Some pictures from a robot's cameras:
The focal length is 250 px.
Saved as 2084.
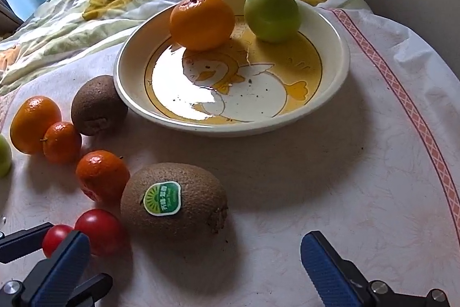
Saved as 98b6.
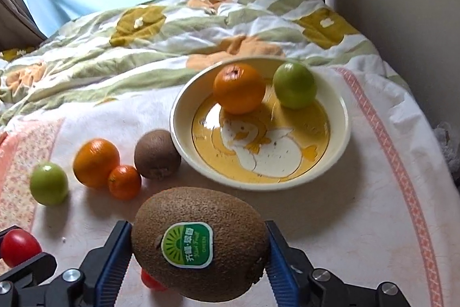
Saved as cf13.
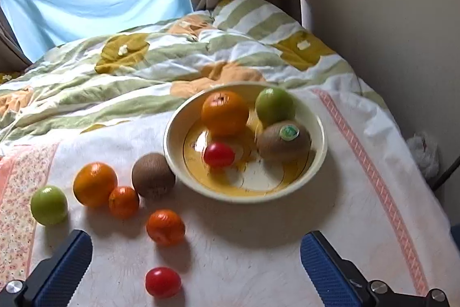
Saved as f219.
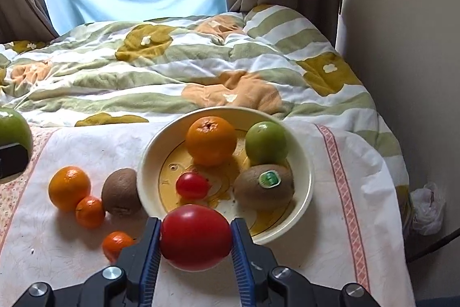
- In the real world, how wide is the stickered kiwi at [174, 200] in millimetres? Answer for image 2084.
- about 41mm
